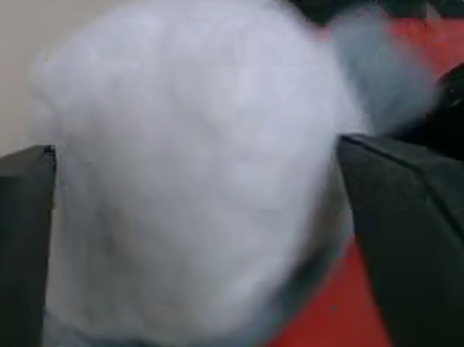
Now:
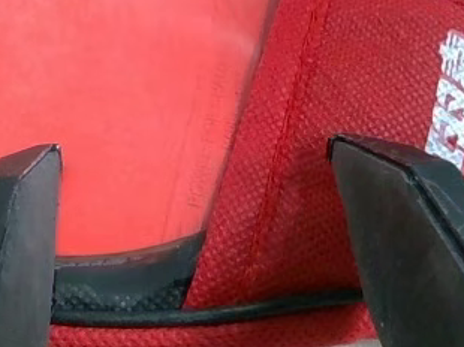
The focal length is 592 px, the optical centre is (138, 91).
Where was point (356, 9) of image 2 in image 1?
out of view
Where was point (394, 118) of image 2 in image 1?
out of view
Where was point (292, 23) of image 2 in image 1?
out of view
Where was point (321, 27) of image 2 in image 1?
out of view
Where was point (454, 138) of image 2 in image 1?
out of view
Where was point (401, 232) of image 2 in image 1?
on the gripper
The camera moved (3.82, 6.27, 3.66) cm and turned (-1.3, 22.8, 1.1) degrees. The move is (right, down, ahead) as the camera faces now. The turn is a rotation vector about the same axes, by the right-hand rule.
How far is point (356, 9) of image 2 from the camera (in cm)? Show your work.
Same point in image 1: out of view, so can't triangulate
Depth ≈ 12.5 cm
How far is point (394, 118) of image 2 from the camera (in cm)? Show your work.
Same point in image 1: out of view, so can't triangulate
Depth ≈ 11.5 cm
